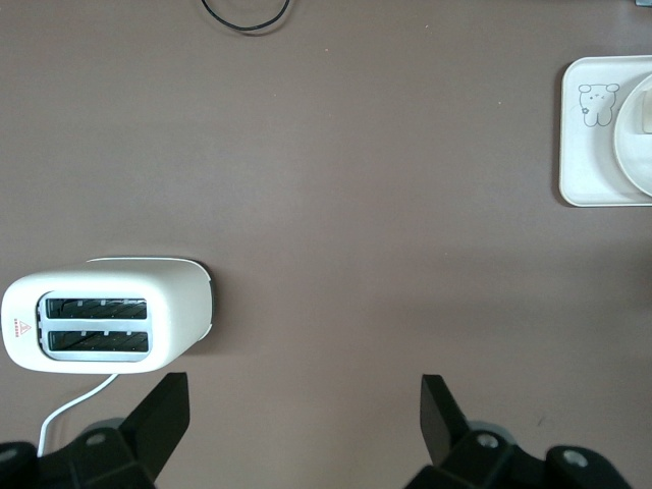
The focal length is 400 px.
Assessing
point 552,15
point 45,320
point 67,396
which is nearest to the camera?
point 45,320

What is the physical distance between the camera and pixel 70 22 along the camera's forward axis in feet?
2.008

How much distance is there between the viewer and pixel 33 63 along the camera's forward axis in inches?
24.36

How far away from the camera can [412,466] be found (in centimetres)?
65.0

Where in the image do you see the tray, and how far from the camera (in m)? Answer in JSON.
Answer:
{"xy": [580, 153], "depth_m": 0.600}

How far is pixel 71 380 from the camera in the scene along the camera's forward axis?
0.658m

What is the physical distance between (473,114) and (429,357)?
0.387 metres

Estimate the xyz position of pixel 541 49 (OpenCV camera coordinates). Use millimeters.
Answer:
(322, -303, 593)

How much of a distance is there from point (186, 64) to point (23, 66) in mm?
260

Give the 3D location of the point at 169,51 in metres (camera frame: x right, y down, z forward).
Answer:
(-0.249, -0.308, 0.611)

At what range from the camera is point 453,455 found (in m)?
0.100

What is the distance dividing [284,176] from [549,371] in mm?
526

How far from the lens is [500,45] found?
595mm

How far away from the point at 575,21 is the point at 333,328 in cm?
59.5

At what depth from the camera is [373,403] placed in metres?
0.644

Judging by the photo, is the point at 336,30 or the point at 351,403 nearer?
the point at 336,30

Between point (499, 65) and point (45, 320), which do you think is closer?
point (45, 320)

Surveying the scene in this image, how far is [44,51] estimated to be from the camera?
0.617 meters
